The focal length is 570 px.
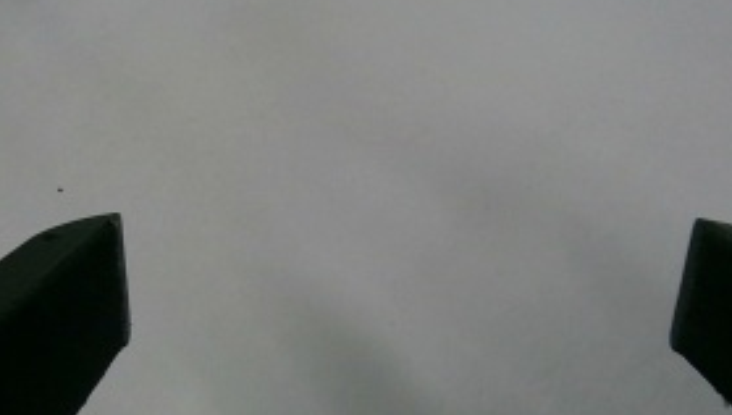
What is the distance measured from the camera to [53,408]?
2.86 inches

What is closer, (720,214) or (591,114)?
(720,214)

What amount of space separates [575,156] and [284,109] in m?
0.10

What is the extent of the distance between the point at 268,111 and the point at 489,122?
0.08 meters

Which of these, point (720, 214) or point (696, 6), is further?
point (696, 6)

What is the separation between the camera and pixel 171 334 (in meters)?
0.17

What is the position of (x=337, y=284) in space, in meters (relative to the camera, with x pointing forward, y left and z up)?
(0.169, 0.009, -0.023)

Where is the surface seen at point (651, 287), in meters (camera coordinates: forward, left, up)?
(0.148, -0.072, -0.020)

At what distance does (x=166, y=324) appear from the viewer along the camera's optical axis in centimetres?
17.5

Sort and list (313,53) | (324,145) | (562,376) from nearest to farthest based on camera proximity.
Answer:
(562,376) → (324,145) → (313,53)

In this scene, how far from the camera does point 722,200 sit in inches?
6.13

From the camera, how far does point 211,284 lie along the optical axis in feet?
0.59

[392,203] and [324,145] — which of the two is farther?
[324,145]

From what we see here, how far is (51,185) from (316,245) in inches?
4.78

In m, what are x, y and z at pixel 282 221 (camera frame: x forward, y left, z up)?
(0.186, 0.028, -0.005)

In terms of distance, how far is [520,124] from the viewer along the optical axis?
0.18m

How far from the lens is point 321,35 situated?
234 millimetres

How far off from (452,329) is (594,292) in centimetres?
3.7

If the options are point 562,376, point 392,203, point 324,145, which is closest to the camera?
point 562,376

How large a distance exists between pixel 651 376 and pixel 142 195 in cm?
17.1

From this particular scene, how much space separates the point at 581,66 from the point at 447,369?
11.1 centimetres

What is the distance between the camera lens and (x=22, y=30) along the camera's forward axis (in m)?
0.30

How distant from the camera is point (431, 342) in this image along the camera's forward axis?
0.502 feet
